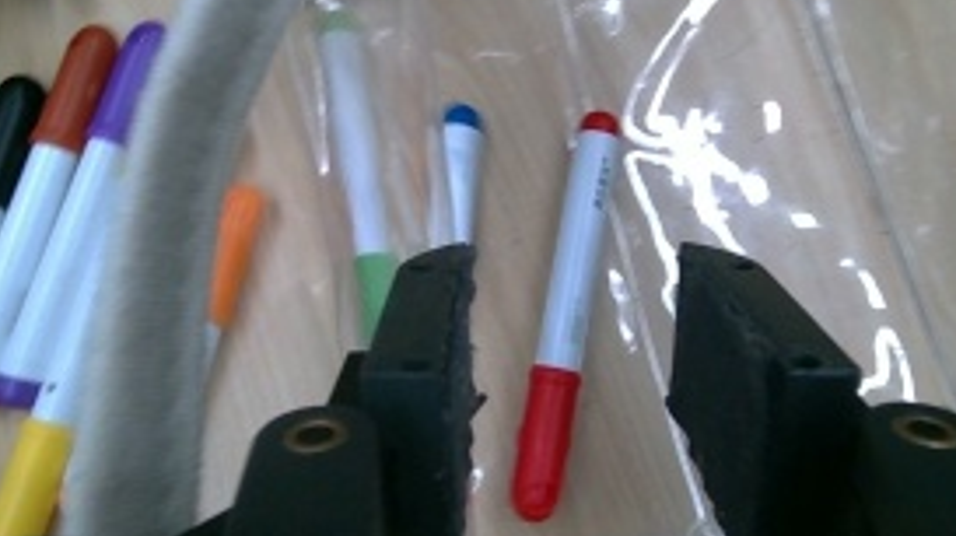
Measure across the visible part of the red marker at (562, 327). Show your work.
Real size ≈ 13.9 cm
Edge pixels: (530, 520), (599, 112)
Size in pixels = √((599 - 530)² + (520 - 112)²) = 414 px
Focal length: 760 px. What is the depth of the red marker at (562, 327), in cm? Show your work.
Distance from the camera = focal length × real size / size in pixels = 760 × 13.9 / 414 = 25.5 cm
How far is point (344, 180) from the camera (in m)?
0.27
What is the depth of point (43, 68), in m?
0.27
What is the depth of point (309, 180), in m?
0.27
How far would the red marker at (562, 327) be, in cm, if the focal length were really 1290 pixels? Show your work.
Distance from the camera = focal length × real size / size in pixels = 1290 × 13.9 / 414 = 43.3 cm
